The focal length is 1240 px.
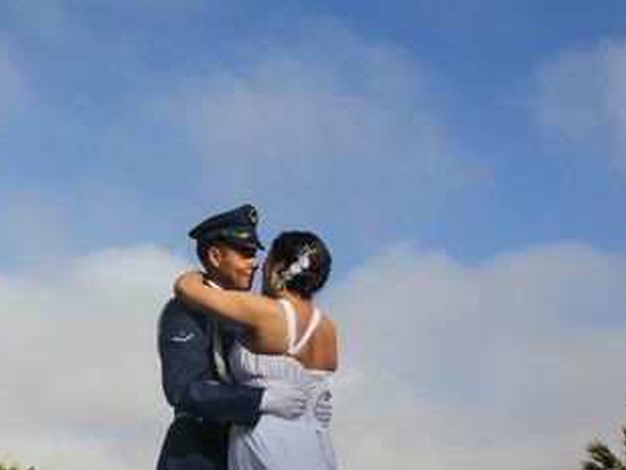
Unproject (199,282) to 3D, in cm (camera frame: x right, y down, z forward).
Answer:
(-43, 18, 463)

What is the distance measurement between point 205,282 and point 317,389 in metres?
0.62

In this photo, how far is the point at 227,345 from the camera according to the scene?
4.80 m

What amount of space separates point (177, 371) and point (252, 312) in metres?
0.36

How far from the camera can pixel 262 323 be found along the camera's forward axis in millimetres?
4671

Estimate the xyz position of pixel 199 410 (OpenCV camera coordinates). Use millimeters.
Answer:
(-419, 649, 4539)

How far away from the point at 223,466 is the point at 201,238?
0.90 m

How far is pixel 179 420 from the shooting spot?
466cm

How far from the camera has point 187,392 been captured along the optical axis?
455 cm

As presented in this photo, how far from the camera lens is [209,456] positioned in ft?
15.2

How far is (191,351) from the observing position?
465 centimetres

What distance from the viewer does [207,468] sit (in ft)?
15.1

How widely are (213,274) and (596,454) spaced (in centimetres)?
4162

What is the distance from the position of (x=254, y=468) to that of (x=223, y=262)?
0.82 metres

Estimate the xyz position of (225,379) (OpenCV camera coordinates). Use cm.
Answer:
(-34, 56, 474)

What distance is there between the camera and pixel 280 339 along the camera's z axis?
15.5 ft

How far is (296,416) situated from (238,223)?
0.78m

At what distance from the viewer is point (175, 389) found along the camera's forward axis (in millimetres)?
4588
